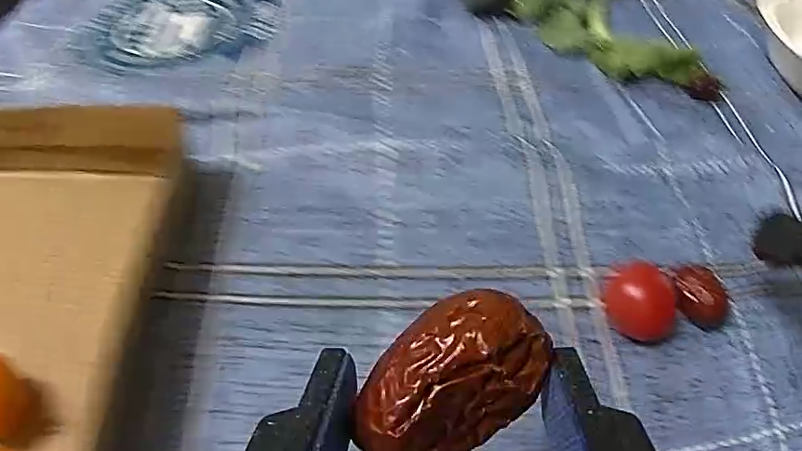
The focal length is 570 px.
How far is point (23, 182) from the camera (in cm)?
23.9
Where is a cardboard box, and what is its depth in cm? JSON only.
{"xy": [15, 236], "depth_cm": 21.6}
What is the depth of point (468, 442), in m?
0.108
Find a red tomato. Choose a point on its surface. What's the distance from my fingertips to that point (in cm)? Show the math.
Where the fingertips would meet: pixel (448, 362), depth ≈ 13.1 cm
Red tomato: pixel (635, 291), depth ≈ 21.7 cm
Forward = object depth − fingertip depth = 21.7 − 13.1 = 8.6 cm
Right of the fingertips ≈ 7.4 cm
Down from the fingertips ≈ -0.4 cm
Straight-line distance = √(forward² + right² + down²) = √(8.6² + 7.4² + (-0.4)²) = 11.4 cm
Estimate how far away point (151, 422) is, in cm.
17.4
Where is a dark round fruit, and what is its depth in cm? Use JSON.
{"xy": [702, 299], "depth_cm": 22.5}
